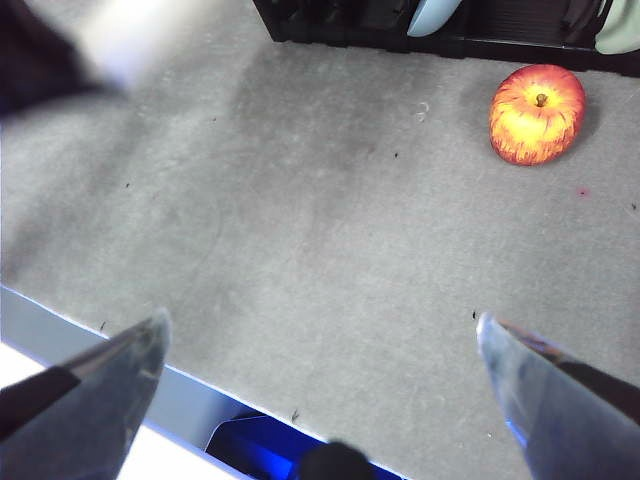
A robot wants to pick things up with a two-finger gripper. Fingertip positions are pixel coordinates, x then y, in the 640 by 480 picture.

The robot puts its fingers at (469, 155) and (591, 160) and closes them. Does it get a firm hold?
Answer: No

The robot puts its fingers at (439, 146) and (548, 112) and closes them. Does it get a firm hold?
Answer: No

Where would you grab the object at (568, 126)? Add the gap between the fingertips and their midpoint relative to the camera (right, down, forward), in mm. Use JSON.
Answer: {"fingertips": [[476, 116], [594, 127]], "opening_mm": 88, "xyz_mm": [164, -94, 362]}

